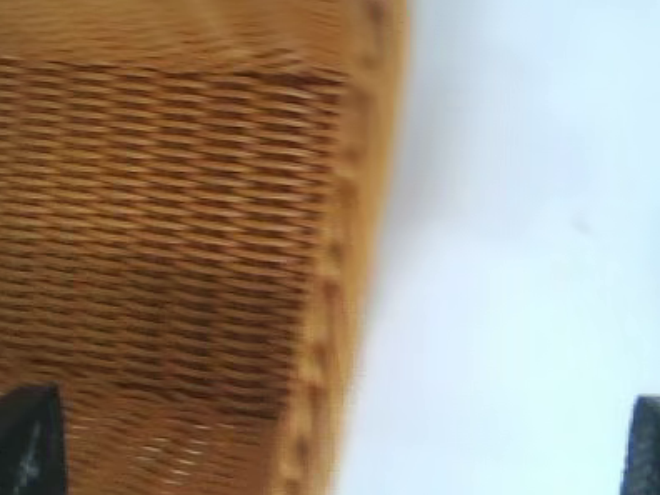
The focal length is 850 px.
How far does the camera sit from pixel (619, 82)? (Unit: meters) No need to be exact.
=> 0.26 meters
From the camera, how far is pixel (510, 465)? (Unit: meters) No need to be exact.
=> 0.27 meters
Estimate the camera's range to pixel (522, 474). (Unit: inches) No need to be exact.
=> 11 inches
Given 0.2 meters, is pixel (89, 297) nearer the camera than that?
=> no
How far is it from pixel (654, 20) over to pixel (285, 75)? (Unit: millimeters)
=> 124 millimeters
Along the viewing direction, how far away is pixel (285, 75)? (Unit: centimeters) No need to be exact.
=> 31 centimeters
